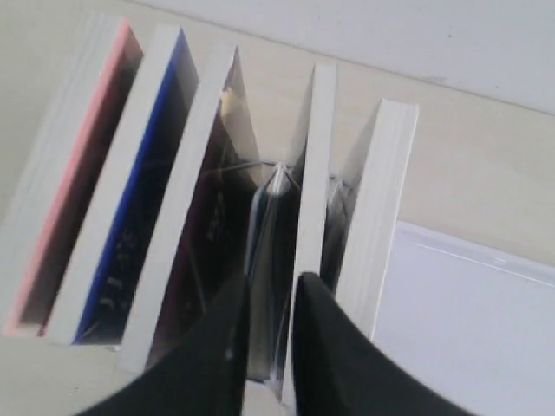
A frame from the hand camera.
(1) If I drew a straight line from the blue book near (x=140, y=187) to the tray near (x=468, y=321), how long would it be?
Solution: 30.2 centimeters
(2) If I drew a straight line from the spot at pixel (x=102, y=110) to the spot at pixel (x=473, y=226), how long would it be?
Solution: 33.4 centimeters
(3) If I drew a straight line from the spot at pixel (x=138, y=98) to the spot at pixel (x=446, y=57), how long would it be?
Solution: 31.8 centimeters
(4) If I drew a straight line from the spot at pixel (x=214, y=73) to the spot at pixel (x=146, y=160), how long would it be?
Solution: 5.0 centimeters
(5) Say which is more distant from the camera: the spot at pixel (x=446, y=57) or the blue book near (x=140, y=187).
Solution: the spot at pixel (x=446, y=57)
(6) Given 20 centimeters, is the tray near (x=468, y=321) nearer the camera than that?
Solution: no
